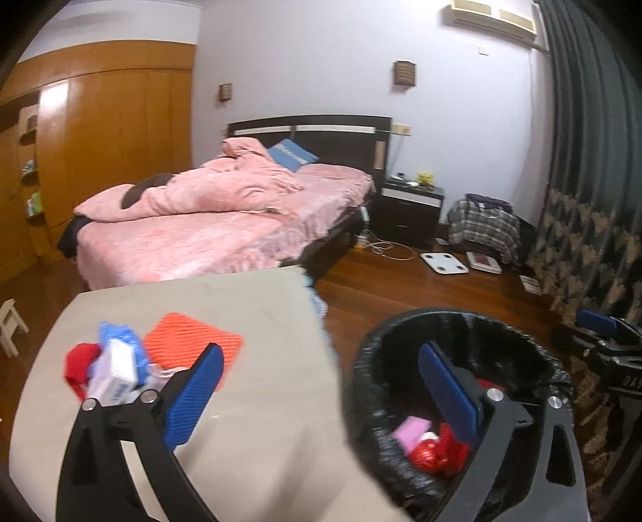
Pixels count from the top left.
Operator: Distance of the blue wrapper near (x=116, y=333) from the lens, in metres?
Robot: 0.226 m
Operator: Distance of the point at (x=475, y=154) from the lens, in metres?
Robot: 1.593 m
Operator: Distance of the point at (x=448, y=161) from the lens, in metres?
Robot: 1.733 m
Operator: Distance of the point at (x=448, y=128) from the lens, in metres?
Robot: 1.605 m
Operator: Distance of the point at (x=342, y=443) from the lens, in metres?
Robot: 0.211 m
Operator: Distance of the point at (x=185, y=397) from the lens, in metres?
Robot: 0.070 m
